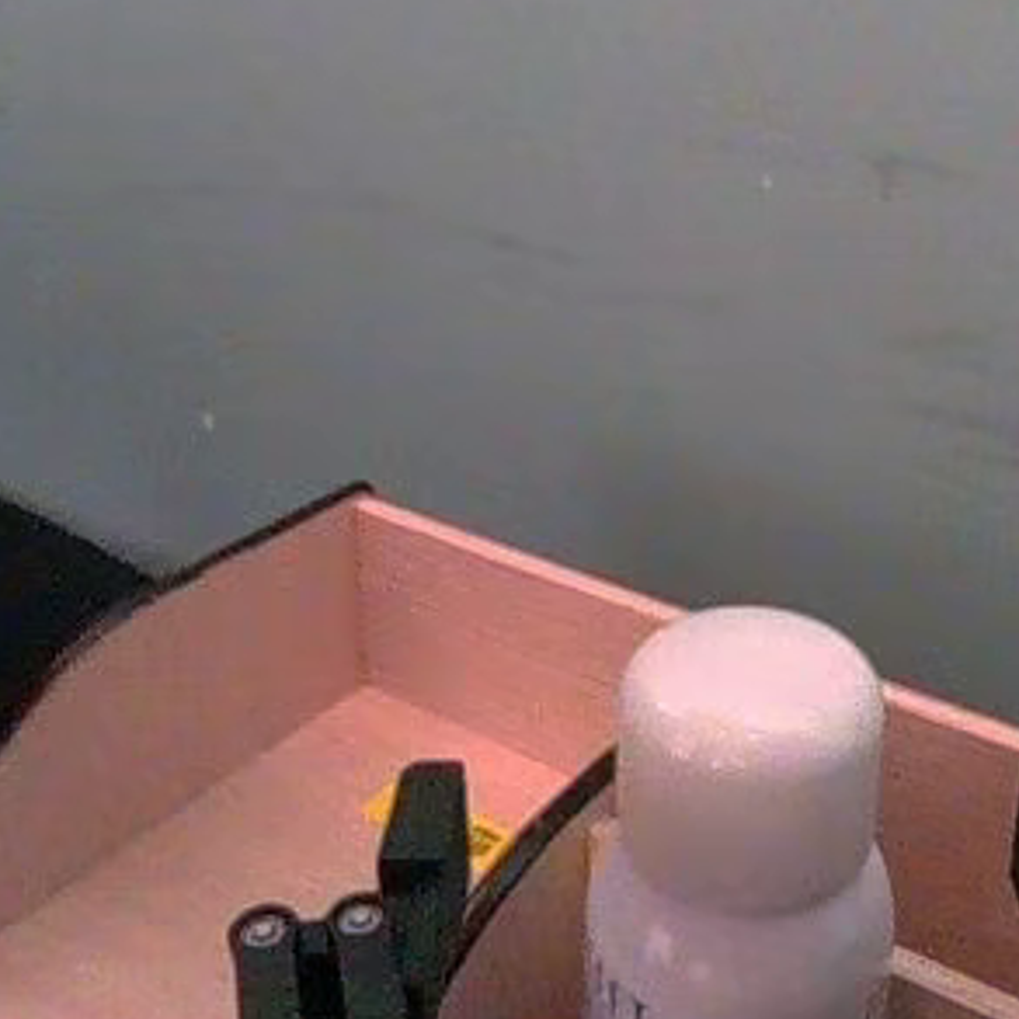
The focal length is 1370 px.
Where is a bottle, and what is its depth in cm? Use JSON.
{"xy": [739, 892], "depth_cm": 17.4}
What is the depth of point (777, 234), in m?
0.346
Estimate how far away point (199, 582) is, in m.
0.299
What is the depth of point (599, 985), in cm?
19.0
